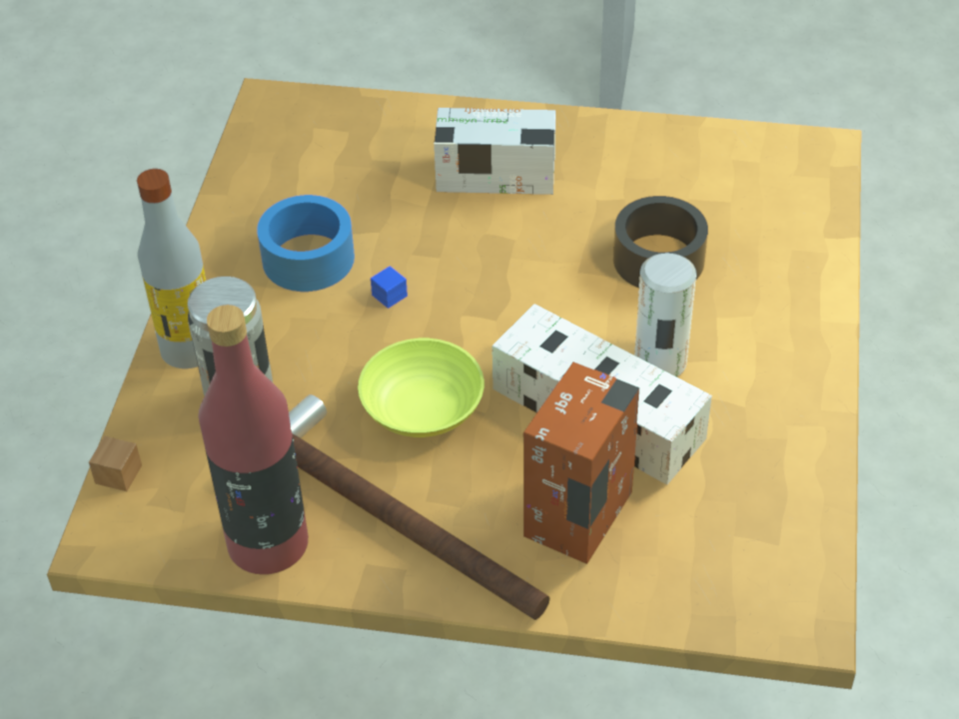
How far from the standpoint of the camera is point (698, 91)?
3.46m

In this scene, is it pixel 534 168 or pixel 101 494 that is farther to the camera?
pixel 534 168

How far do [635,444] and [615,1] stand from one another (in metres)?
1.73

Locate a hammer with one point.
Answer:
[409, 517]

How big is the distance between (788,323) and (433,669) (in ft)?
3.35

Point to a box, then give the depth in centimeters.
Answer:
[661,394], 160.1 centimeters

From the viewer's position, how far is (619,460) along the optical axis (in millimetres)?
1522

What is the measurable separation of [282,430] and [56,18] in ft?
8.16

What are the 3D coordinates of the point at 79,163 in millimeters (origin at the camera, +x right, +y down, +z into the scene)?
(-790, -388, 3343)

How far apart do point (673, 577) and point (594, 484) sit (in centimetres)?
13.4

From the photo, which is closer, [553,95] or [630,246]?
[630,246]

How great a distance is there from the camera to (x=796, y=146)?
193.7cm

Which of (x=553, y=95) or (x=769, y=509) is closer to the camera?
(x=769, y=509)

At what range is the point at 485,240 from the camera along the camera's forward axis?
1.84m

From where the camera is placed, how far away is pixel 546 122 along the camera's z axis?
1.86m

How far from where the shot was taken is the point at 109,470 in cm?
160.1

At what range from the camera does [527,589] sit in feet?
4.93

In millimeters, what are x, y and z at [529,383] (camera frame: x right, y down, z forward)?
(49, 24, 1649)

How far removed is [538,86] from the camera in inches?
136.85
